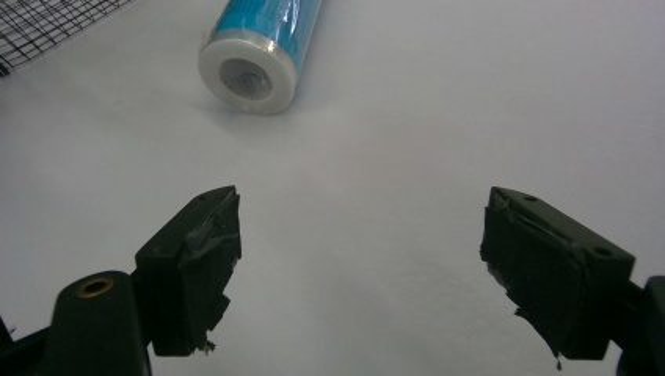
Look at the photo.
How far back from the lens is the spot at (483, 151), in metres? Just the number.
0.203

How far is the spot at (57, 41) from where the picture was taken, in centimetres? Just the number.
29.7

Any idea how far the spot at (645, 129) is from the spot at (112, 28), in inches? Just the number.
16.1

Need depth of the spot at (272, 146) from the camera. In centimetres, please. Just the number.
22.0

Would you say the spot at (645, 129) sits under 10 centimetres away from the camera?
Nope.

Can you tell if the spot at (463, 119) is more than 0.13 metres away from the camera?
Yep.

